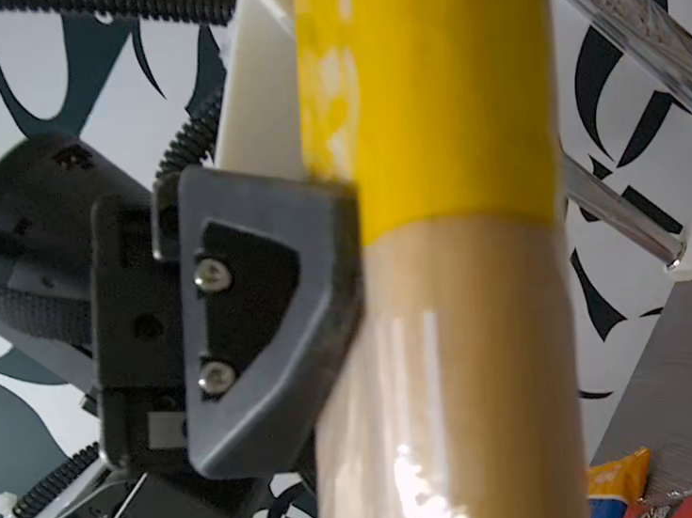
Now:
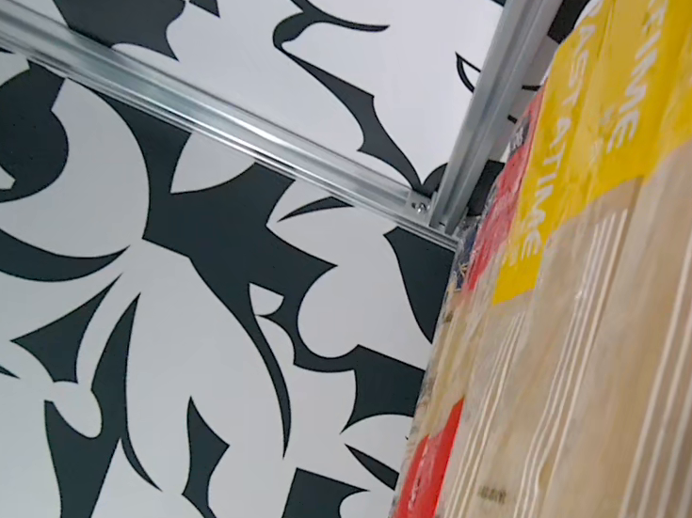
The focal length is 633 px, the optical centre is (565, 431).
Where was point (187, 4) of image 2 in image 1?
out of view
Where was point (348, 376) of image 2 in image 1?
hidden
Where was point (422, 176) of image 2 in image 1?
out of view
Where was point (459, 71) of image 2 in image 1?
out of view
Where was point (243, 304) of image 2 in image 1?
out of view
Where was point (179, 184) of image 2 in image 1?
out of view
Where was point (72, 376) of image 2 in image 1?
out of view
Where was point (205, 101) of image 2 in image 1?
out of view
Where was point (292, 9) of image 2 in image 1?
out of view
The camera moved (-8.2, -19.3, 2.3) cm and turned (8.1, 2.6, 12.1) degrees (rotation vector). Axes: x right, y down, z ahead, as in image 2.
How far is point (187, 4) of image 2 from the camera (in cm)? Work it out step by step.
Same point in image 1: out of view, so can't triangulate
Depth by eye ≈ 54.8 cm
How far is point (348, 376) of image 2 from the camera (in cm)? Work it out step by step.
Same point in image 1: hidden, so can't triangulate
Depth by eye ≈ 72.8 cm
